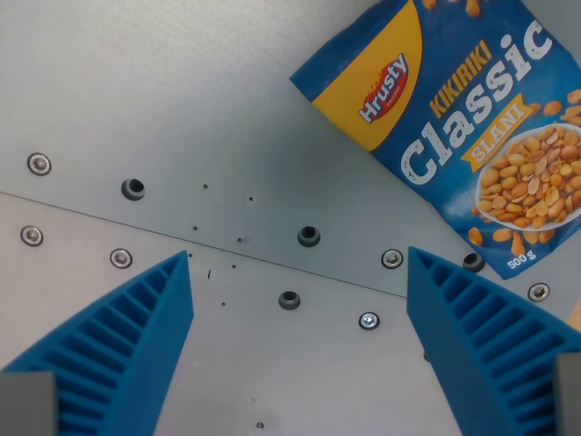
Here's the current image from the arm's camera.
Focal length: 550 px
Of the grey metal tabletop at column 182, row 100 and the spot at column 398, row 281, nearest the camera position is the grey metal tabletop at column 182, row 100.
Checking the spot at column 21, row 243 against the spot at column 545, row 21, the farther from the camera turns out to be the spot at column 21, row 243.
Of the spot at column 128, row 146 and the spot at column 302, row 348, the camera is closer to the spot at column 128, row 146.
